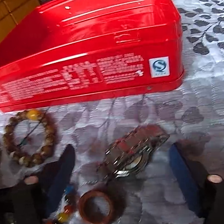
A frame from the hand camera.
what is distance of the metal watch at (133, 150) to the camera
Give it in cm. -> roughly 10.9cm
Which is farther away in this picture, the closed red tin box at (89, 51) or pixel (44, 43)? -> pixel (44, 43)
For this image, determine the depth of pixel (89, 71). Give it in cm. -> roughly 13.9cm
